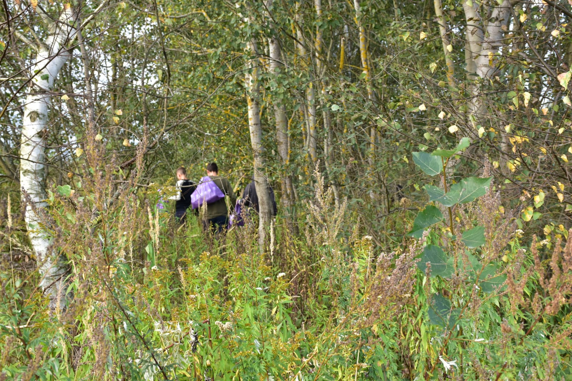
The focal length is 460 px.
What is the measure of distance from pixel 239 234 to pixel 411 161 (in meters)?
2.66

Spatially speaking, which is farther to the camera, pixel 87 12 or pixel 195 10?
pixel 195 10

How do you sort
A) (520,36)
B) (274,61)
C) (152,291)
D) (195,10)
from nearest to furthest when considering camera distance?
(152,291) < (520,36) < (274,61) < (195,10)

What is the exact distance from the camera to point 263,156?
536 cm

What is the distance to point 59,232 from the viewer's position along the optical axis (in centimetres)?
146

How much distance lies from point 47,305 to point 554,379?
2.60 m

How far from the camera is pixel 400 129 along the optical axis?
4352 mm

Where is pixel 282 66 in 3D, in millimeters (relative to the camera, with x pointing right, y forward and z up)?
(-35, 5387, 1441)

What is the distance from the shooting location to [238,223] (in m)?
6.42

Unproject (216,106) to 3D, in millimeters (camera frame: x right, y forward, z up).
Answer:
(-1065, 7051, 1281)

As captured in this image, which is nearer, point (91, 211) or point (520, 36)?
point (91, 211)

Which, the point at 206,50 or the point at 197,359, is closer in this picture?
the point at 197,359

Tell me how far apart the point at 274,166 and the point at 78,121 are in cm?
249

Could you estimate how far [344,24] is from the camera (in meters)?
7.34

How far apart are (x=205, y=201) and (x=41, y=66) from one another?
7.89ft

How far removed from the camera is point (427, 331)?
8.30ft

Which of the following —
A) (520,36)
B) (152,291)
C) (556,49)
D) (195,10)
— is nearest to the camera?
(152,291)

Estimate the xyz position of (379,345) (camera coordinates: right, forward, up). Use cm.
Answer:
(43, 213, -71)

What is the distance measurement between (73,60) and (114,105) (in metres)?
0.83

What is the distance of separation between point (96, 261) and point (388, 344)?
1419mm

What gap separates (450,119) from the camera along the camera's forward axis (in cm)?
428

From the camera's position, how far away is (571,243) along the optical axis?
131 centimetres

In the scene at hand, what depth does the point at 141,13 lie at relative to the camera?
585 centimetres
